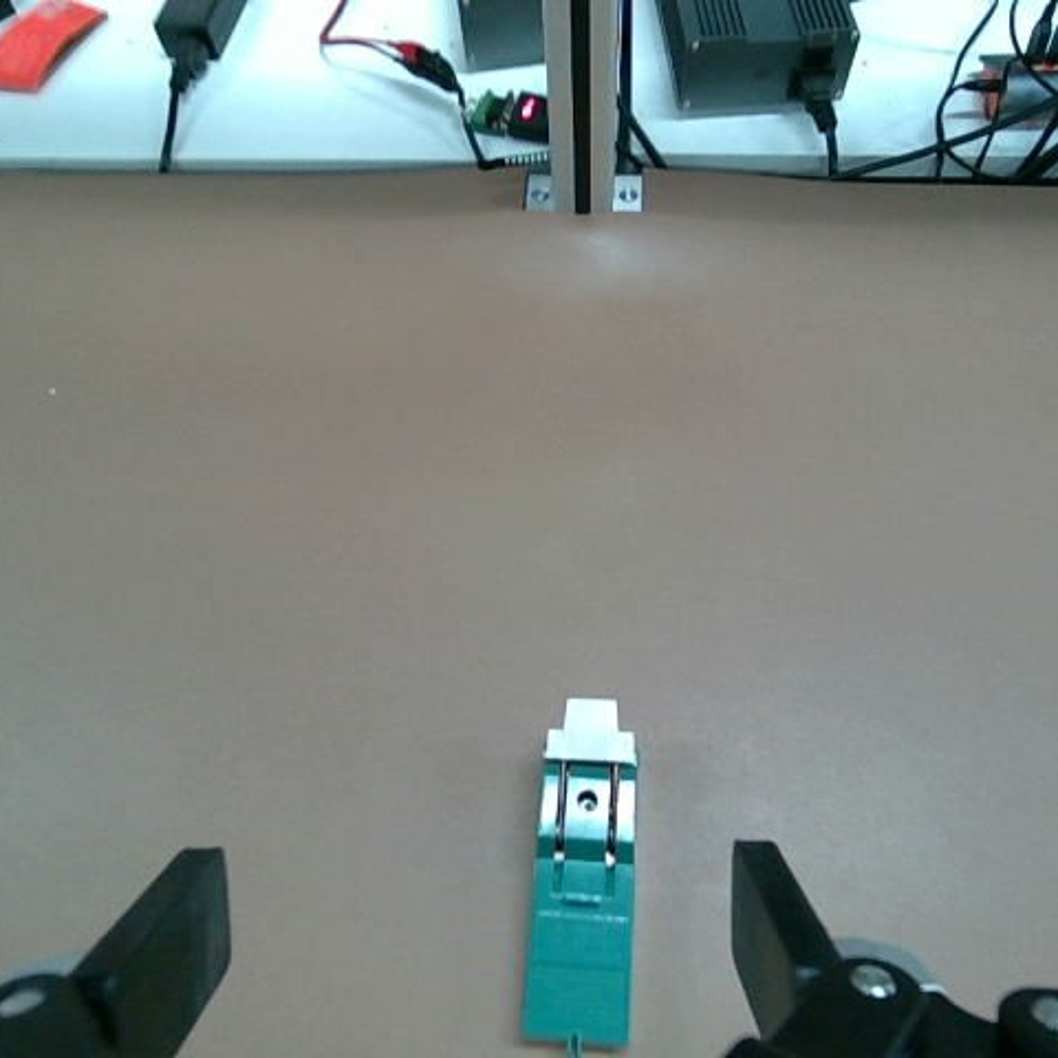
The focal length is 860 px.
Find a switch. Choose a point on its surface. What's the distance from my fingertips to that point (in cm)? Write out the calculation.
Where the fingertips would meet: at (484, 861), depth: about 16.4 cm
Switch: at (583, 907), depth: about 34.8 cm
Ahead = object depth - fingertip depth = 34.8 - 16.4 = 18.4 cm
Right of the fingertips: about 2.9 cm
Down from the fingertips: about 8.8 cm
Straight-line distance = sqrt(ahead^2 + right^2 + down^2) = sqrt(18.4^2 + 2.9^2 + 8.8^2) = 20.6 cm
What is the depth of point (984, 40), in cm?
62.2
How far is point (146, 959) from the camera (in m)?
0.118
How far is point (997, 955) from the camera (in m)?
0.358
